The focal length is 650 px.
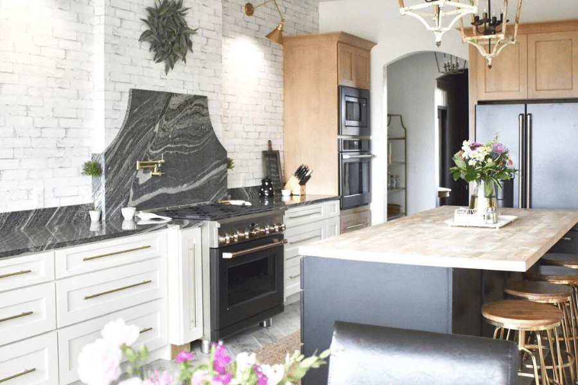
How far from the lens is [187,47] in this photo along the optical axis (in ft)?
16.9

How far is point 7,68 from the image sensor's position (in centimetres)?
397

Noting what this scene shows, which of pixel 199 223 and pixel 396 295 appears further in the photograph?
pixel 199 223

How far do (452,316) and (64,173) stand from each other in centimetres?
275

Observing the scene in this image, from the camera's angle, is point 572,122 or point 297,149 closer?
point 572,122

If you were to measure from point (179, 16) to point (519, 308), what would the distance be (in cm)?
336

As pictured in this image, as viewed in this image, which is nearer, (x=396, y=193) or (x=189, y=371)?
(x=189, y=371)

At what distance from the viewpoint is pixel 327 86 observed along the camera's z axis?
266 inches

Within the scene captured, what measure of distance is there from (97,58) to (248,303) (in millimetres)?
2085

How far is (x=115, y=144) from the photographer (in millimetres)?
4594

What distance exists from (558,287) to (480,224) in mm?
669

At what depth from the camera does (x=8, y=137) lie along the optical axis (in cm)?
400

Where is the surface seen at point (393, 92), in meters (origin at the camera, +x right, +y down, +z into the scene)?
(1.64, -1.58, 10.23)

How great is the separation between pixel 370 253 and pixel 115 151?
89.6 inches

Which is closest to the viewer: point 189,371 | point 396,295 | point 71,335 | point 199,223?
point 189,371

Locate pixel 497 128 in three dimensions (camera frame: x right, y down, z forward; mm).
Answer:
(1973, -605, 6164)

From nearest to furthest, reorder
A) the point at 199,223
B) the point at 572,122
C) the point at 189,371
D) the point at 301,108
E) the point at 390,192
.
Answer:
the point at 189,371 < the point at 199,223 < the point at 572,122 < the point at 301,108 < the point at 390,192

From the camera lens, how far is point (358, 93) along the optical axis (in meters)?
7.14

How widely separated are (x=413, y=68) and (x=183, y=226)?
652 centimetres

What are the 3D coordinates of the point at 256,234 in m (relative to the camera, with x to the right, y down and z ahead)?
(-0.25, 0.32, 4.96)

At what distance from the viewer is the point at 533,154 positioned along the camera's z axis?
603 cm

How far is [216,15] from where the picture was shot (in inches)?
218

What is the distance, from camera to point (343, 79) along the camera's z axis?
680 cm
